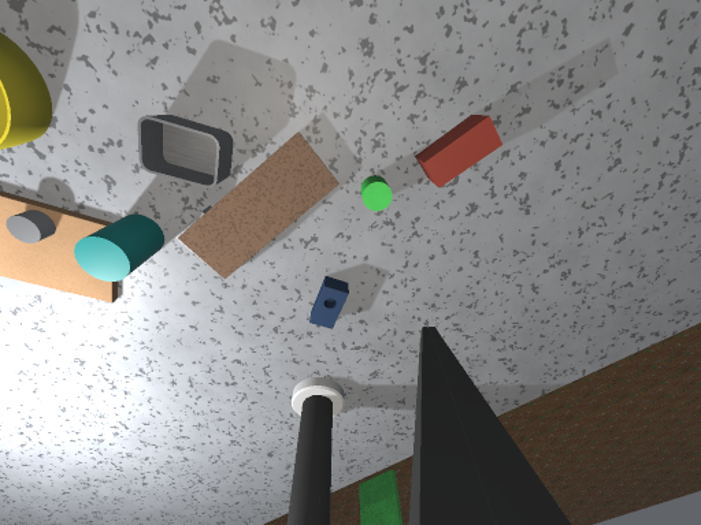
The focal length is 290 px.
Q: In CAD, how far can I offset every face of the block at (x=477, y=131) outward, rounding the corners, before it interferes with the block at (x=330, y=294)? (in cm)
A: 16.9 centimeters
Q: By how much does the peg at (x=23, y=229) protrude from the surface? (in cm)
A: 2.0 centimeters
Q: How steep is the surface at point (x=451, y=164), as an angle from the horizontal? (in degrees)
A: 0 deg
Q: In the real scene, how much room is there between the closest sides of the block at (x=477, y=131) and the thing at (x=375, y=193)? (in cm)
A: 4.1 centimeters
